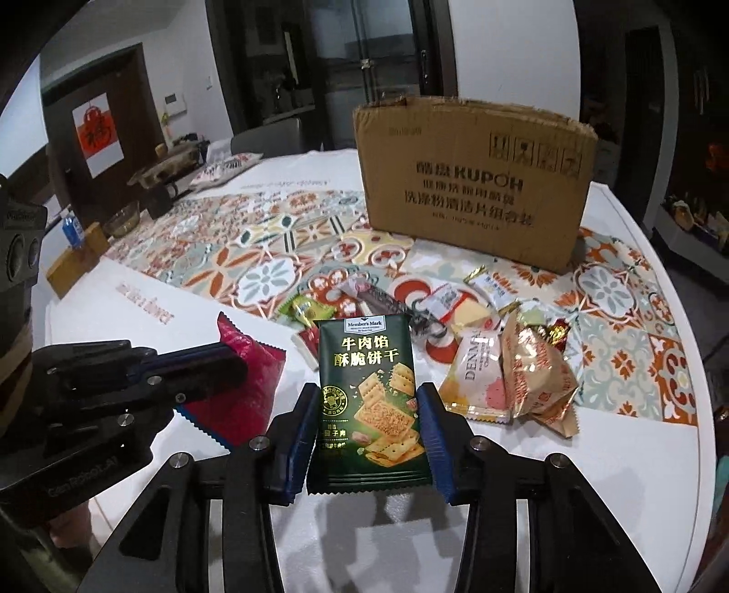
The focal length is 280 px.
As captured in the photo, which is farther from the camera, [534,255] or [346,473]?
[534,255]

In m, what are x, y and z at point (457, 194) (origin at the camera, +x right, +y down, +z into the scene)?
(0.085, -0.115, 0.242)

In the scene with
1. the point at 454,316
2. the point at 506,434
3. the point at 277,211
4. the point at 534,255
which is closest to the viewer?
the point at 506,434

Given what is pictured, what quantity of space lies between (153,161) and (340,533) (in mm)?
1109

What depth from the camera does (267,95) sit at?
2114mm

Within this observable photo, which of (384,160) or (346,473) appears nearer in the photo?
(346,473)

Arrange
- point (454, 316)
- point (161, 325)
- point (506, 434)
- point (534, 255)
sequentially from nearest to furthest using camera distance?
point (506, 434)
point (454, 316)
point (534, 255)
point (161, 325)

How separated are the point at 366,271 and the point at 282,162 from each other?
640 mm

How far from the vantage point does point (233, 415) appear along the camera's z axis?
0.395 feet

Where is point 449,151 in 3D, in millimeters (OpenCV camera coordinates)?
(72, -145, 213)

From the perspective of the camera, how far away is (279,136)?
0.823 metres

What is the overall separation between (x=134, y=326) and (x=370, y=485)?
36.8 centimetres

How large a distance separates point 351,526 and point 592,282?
310 millimetres

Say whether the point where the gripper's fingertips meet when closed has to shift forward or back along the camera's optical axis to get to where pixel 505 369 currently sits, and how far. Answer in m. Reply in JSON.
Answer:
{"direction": "forward", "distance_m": 0.025}

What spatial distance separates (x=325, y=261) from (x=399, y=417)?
0.229 m

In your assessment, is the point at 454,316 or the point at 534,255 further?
the point at 534,255

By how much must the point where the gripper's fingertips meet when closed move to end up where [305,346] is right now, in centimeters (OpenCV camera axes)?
(-5.3, -1.0, 9.5)

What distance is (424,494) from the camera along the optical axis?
0.136 metres

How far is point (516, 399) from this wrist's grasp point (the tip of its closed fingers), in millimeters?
81

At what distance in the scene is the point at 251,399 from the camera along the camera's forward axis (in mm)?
128

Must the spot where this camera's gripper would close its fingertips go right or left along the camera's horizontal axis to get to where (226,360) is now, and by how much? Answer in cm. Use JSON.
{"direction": "left", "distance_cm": 6.6}

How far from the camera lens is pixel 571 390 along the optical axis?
0.130 m

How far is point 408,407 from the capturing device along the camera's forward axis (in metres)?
0.109

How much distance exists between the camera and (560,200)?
7.41 inches

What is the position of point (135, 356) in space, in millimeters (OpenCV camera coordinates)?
(-117, 21, 104)

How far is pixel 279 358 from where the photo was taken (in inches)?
5.69

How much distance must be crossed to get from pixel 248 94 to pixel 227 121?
261 mm
